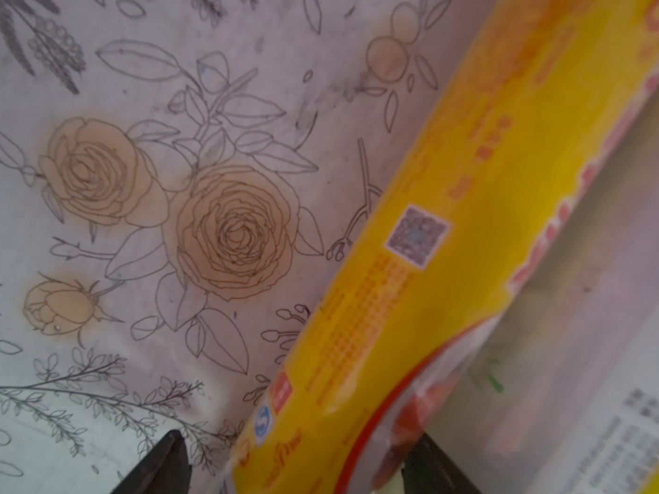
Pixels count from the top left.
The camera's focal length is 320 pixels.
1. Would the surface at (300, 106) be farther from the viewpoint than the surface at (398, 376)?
Yes.
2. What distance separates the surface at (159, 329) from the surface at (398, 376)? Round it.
Approximately 3 inches.
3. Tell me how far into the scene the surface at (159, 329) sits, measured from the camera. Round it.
Close to 4 inches.
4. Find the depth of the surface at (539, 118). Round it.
Roughly 3 inches.
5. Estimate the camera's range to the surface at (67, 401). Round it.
Around 4 inches.
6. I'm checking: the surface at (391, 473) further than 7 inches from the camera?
No.
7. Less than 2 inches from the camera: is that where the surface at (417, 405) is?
No.
